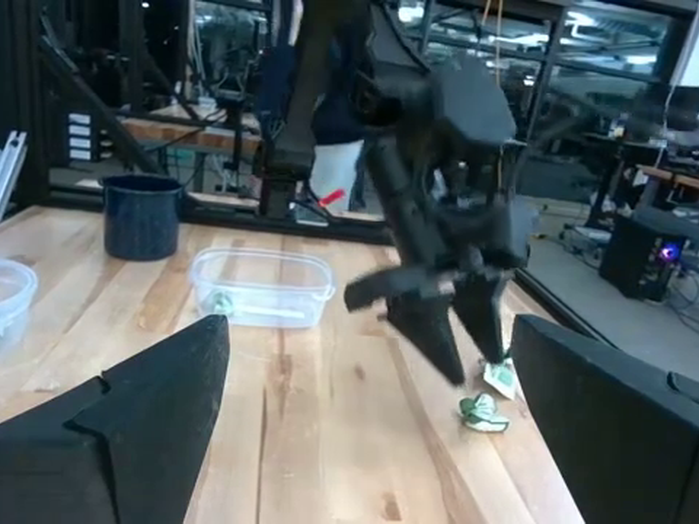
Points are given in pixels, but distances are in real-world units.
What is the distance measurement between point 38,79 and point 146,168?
17.7 cm

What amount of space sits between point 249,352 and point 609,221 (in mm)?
3954

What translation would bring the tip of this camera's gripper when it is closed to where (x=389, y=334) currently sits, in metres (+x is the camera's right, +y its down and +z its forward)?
(0.034, 0.058, 0.394)

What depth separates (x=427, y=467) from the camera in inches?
13.05

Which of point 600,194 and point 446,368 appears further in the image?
point 600,194

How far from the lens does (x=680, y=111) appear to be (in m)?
3.30

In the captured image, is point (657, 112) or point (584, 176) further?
point (584, 176)

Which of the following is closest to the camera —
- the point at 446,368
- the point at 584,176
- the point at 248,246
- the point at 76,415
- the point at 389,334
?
the point at 76,415

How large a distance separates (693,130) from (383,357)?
12.166 feet

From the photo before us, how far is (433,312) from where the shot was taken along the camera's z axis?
35.1 centimetres

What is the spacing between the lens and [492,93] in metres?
0.34

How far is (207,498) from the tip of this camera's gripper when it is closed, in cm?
22.8

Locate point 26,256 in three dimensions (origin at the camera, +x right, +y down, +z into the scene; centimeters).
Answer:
(-36.8, -0.6, 52.9)

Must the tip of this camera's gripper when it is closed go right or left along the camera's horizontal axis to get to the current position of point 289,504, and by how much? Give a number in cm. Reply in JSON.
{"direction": "left", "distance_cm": 4.4}

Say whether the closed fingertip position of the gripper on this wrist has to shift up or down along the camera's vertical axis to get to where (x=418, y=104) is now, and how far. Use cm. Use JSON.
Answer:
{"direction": "up", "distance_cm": 13.7}

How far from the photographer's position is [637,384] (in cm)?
7.3

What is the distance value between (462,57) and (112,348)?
1.190 feet

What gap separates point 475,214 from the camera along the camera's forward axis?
36.5 cm

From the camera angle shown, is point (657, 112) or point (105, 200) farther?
point (657, 112)

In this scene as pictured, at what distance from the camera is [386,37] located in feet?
1.36

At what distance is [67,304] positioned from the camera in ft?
1.48

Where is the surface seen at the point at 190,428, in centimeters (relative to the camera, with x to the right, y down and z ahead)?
(-2.8, 3.0, 8.4)

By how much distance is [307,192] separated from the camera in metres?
0.77

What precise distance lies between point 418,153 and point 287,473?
0.808ft

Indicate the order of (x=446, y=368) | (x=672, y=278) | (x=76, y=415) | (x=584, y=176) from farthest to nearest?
(x=584, y=176)
(x=672, y=278)
(x=446, y=368)
(x=76, y=415)

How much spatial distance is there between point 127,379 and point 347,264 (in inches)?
23.76

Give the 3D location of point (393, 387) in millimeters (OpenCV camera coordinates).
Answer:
(38, 109, 414)
